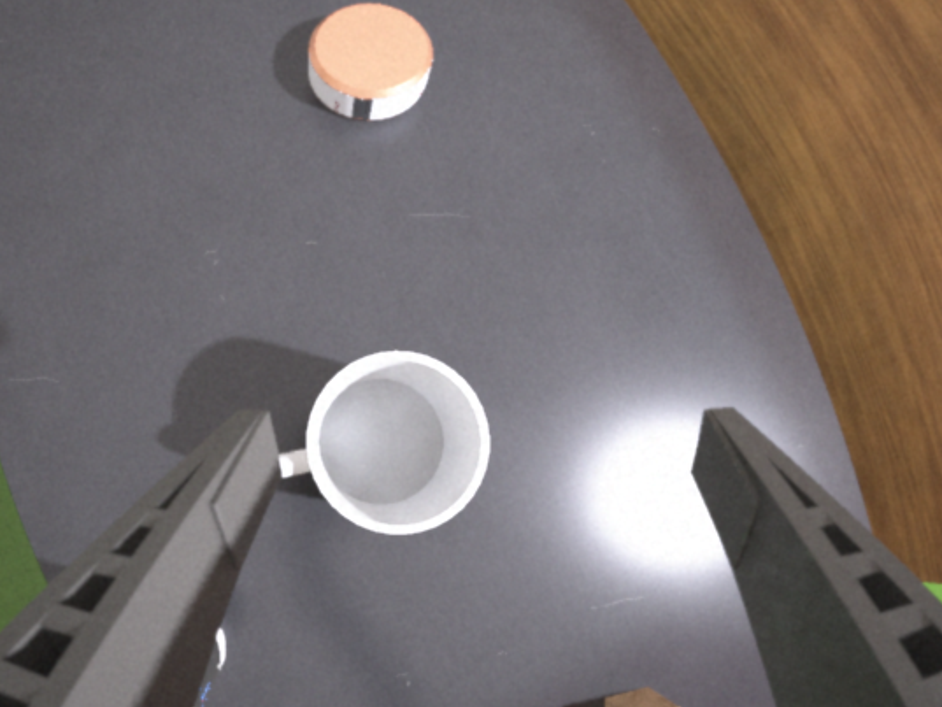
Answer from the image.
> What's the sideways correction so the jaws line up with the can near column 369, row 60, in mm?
76 mm left, roughly.
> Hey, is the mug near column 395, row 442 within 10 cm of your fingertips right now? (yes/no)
No.
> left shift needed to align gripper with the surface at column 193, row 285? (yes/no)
Yes.
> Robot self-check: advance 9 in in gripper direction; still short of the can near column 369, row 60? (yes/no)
Yes.
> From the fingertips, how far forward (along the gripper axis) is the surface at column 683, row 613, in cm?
17.4 cm in the pointing direction.
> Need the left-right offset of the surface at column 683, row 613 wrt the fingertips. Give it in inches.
Around 5.9 in right.
